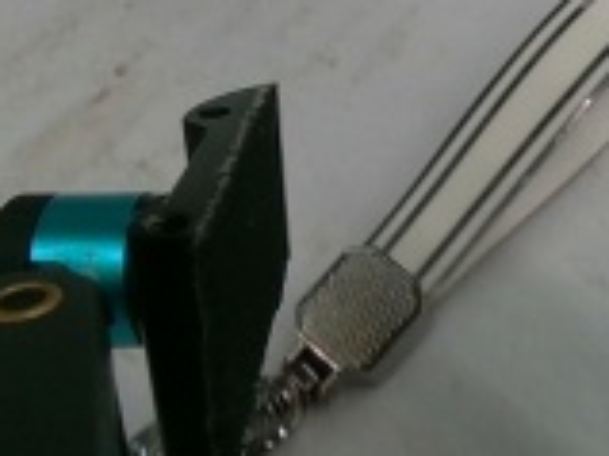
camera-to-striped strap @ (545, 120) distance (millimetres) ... 127
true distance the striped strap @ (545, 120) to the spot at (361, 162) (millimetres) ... 37
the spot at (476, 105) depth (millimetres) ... 133
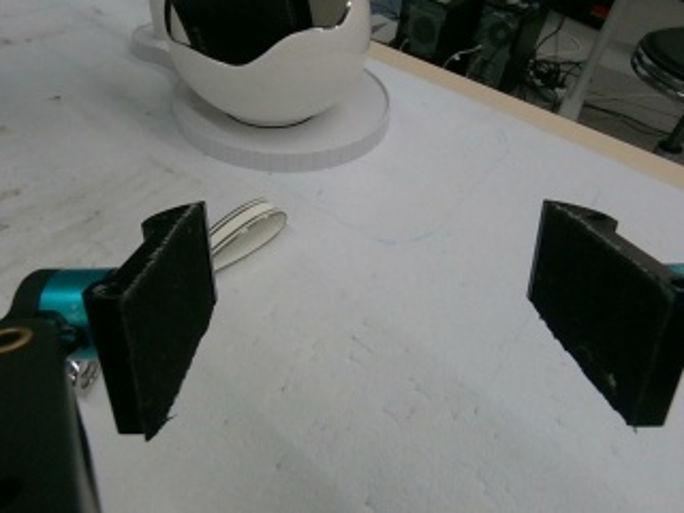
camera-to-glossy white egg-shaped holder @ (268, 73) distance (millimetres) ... 269
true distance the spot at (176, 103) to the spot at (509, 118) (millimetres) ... 267
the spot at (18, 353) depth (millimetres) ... 63
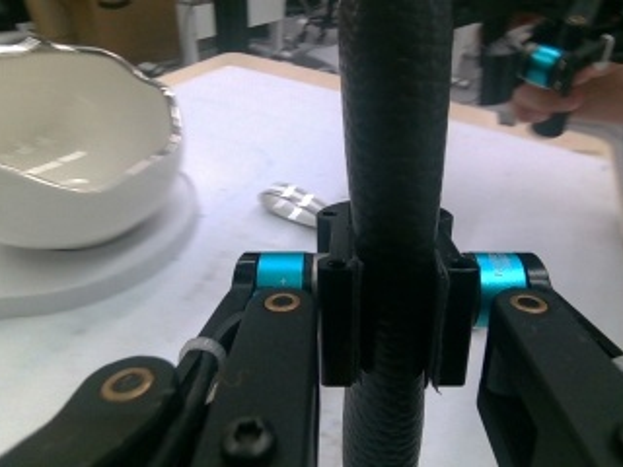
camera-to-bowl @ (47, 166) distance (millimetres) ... 297
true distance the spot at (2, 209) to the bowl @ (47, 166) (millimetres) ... 90
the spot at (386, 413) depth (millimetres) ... 93
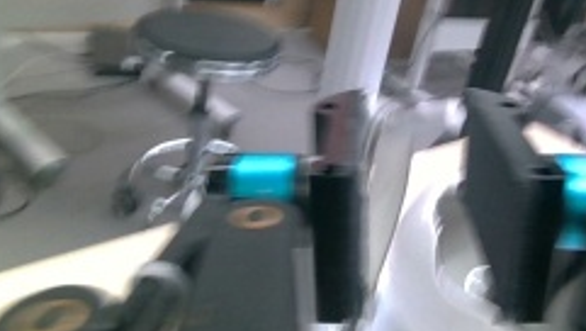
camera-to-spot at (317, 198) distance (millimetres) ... 84
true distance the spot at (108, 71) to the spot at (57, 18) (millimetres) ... 408
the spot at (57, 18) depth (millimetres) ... 1662
